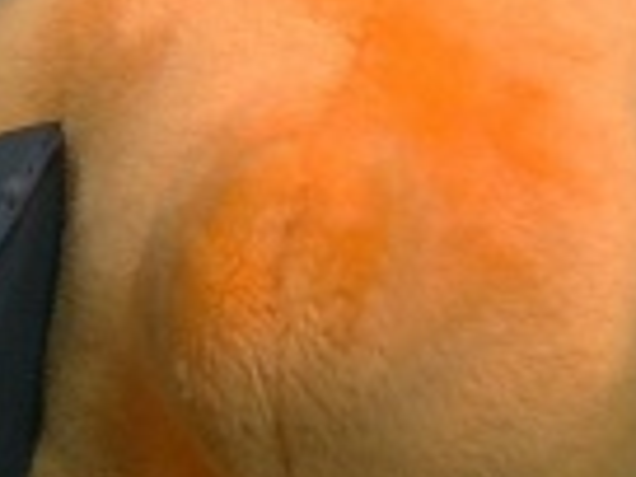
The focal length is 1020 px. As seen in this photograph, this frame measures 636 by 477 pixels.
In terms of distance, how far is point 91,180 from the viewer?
90 millimetres

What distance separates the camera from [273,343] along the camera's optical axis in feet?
0.25

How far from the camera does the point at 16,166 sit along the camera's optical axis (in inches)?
3.37

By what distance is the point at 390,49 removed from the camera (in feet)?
0.28

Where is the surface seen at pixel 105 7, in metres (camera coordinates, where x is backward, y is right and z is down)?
(-0.093, -0.020, -0.022)

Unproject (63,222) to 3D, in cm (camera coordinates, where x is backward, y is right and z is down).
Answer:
(-9.2, -2.3, -0.2)

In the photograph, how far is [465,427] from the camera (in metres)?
0.08

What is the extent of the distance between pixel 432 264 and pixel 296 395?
14mm

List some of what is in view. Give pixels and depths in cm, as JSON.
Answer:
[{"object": "orange plush", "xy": [367, 250], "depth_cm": 7.7}]

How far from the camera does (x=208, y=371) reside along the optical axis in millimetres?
77

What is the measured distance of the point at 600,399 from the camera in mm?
78

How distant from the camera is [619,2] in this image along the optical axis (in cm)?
9.3

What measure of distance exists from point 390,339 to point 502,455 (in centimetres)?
1.2

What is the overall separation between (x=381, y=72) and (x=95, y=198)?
0.03 metres
